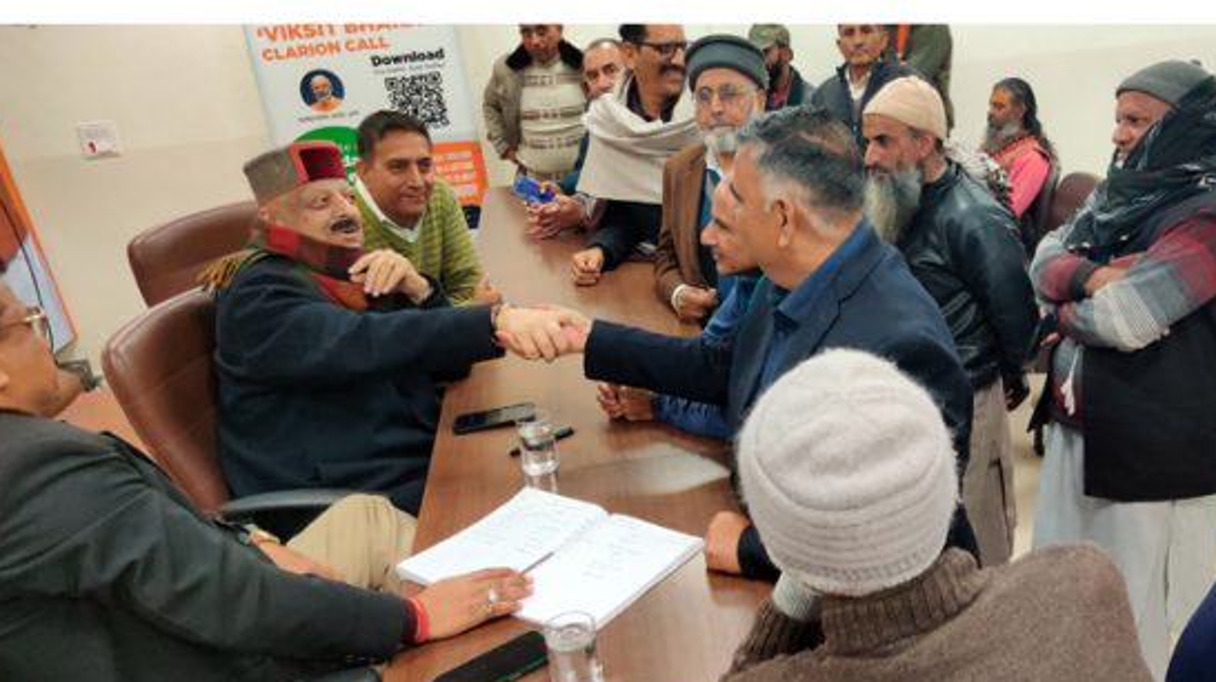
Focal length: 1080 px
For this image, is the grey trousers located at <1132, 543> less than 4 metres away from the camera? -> Yes.
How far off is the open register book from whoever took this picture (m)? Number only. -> 1.56
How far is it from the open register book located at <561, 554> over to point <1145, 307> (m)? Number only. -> 1.05
